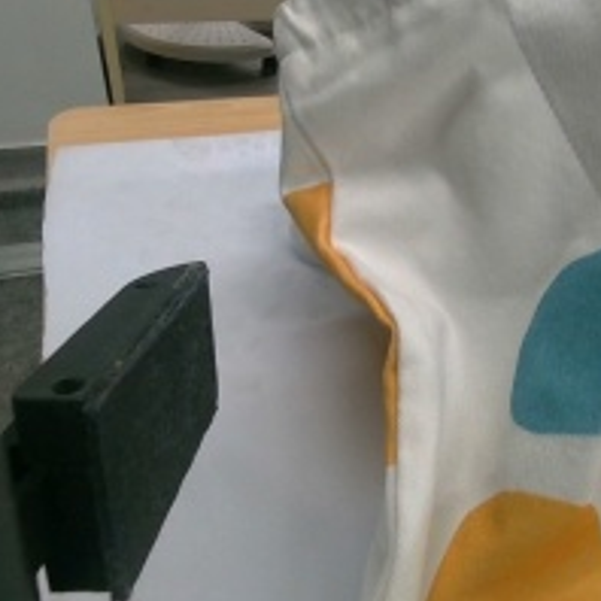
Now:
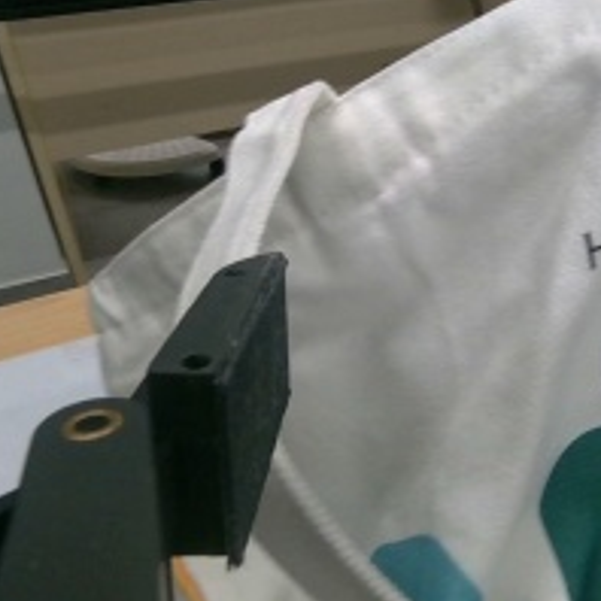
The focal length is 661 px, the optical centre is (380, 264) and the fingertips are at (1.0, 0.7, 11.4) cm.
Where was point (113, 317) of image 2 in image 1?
[305, 36]
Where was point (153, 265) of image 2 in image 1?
out of view
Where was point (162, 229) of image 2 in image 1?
out of view
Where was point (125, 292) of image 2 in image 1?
[323, 10]
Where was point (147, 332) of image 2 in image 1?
[341, 49]
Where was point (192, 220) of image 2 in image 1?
out of view
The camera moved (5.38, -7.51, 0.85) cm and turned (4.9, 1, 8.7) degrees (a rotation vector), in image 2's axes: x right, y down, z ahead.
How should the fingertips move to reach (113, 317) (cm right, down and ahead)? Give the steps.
Match in image 1: (305, 36)
Lens distortion: small
Corrected for the turn = (305, 36) rotated by (-4.9, -1, -8.7) degrees = (267, 111)
Parallax in y = 111 - 317 = -206 px
Pixels from centre = 111 - 264 = -153 px
Depth = (focal length * move down - pixels from centre * move ahead) / parallax = (661 * (-7.51) - (-153) * 0.85) / (-206) = (-4964.11 - (-130.05)) / (-206) = -4834.06 / (-206) = 23.5 cm
Right of the camera = (x - centre x) * depth / focal length = (113 - 380) * 23.5 / 661 = -9.5 cm
Down from the camera = (y - centre y) * depth / focal length = (317 - 264) * 23.5 / 661 = 1.9 cm
Offset = (right, down, depth) - fingertips = (-9.5, 1.9, 23.5) - (1.0, 0.7, 11.4) = (-10.5, 1.2, 12.1) cm
Between the fingers? no
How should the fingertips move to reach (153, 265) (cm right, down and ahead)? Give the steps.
Match in image 1: out of view, so can't triangulate
Depth by eye ≈ 22.2 cm
Right of the camera = (x - centre x) * depth / focal length = (153 - 380) * 22.2 / 661 = -7.6 cm
Down from the camera = (y - centre y) * depth / focal length = (265 - 264) * 22.2 / 661 = 0.0 cm
Offset = (right, down, depth) - fingertips = (-7.6, 0.0, 22.2) - (1.0, 0.7, 11.4) = (-8.6, -0.7, 10.8) cm
Between the fingers? no
